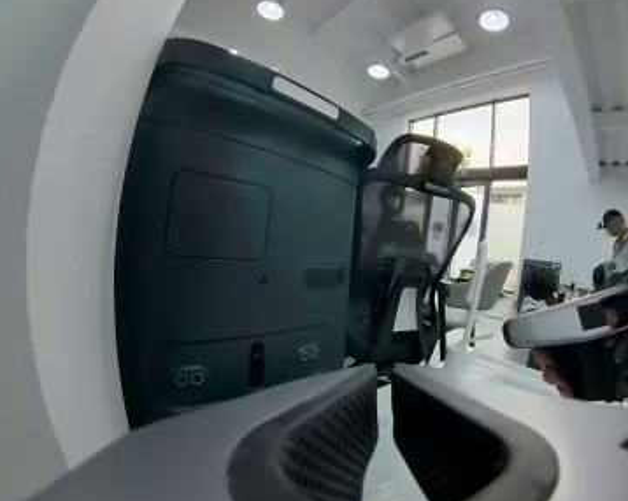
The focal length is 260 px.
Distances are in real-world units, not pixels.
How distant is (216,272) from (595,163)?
14.647ft

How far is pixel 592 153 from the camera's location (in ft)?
6.661

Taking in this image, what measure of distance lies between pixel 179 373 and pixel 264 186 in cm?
32.0

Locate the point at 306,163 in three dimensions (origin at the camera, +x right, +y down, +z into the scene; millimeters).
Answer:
(-18, -159, 477)

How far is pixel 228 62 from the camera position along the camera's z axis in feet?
1.018

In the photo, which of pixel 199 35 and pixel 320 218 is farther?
pixel 199 35

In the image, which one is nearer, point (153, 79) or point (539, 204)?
point (153, 79)

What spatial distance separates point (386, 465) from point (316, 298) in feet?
1.042

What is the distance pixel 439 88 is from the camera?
4.635 m

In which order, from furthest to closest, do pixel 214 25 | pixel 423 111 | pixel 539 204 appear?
pixel 423 111 > pixel 214 25 > pixel 539 204

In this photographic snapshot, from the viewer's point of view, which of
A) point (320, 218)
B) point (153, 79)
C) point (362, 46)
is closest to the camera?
point (153, 79)

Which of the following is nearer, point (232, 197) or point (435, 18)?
point (232, 197)

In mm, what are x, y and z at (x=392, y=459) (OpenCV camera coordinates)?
(96, 304, 314)

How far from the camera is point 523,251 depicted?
3562 millimetres

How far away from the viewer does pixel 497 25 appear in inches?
111.29

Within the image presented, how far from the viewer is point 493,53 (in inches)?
139.08

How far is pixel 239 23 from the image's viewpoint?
447.3 centimetres

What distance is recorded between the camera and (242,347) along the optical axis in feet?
1.447

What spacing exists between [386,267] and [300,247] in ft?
1.536

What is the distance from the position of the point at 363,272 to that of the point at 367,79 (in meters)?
6.651

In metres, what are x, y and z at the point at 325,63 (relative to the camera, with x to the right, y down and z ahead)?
(0.085, -4.281, 5.343)

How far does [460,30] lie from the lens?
354.0 cm

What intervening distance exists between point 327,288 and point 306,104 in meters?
0.351
